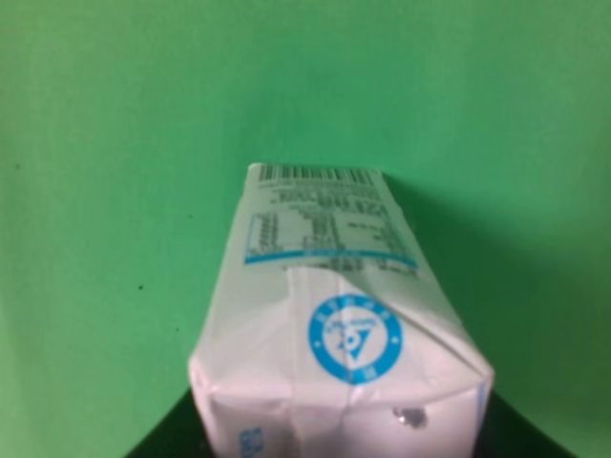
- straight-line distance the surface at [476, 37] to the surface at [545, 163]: 0.046 m
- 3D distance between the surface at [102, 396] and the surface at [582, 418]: 0.177 m
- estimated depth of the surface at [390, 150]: 0.184 m
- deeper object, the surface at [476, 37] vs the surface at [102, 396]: the surface at [102, 396]
